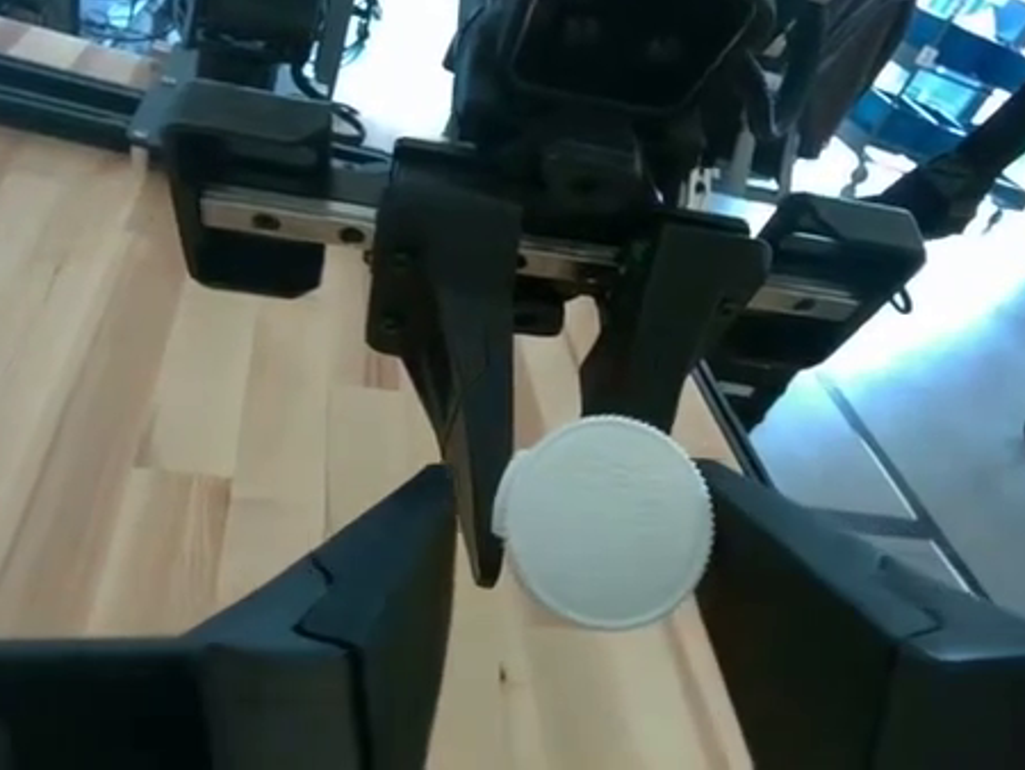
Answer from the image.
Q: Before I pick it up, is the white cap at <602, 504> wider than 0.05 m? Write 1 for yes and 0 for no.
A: 0
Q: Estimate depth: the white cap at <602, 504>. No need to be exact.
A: The camera is 3 in from the white cap at <602, 504>.
